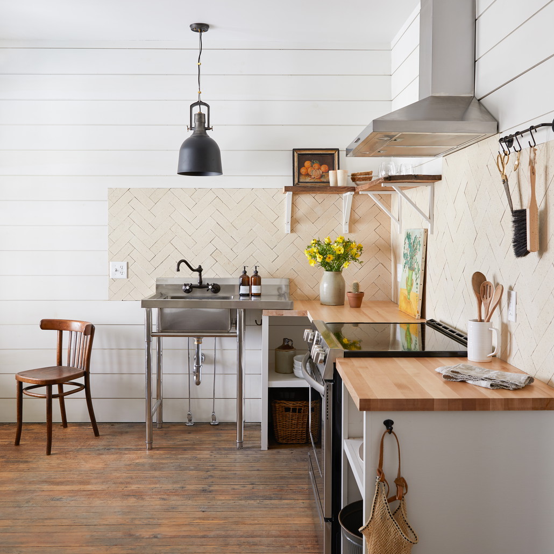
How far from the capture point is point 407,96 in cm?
328

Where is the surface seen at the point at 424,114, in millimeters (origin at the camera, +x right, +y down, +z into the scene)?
(554, -613, 2092)

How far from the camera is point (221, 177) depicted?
3723mm

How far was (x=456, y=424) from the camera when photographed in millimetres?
1545

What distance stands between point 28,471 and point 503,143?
2.85m

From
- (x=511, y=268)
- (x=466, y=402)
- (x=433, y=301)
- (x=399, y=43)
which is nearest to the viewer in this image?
(x=466, y=402)

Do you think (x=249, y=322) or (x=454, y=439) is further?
(x=249, y=322)

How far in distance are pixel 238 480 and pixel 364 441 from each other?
156 centimetres

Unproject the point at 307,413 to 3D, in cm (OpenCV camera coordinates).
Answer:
(19, 83, 335)

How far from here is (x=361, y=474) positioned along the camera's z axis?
68.0 inches

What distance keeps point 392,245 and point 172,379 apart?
1.75 meters

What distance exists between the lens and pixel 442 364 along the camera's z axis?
1.95 m

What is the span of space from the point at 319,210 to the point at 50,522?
2.38 m

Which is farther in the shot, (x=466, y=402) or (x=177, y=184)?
(x=177, y=184)

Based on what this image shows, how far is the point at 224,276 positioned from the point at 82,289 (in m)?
0.96

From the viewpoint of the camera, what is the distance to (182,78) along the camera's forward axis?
369 centimetres

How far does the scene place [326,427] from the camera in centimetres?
214

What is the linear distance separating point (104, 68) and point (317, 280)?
78.2 inches

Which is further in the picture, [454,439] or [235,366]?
[235,366]

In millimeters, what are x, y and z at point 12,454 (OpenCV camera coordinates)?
(-1548, 1039, 3257)

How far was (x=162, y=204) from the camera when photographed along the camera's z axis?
147 inches

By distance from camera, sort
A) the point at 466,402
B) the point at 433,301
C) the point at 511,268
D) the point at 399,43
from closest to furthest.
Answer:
1. the point at 466,402
2. the point at 511,268
3. the point at 433,301
4. the point at 399,43

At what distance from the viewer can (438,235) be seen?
279 cm
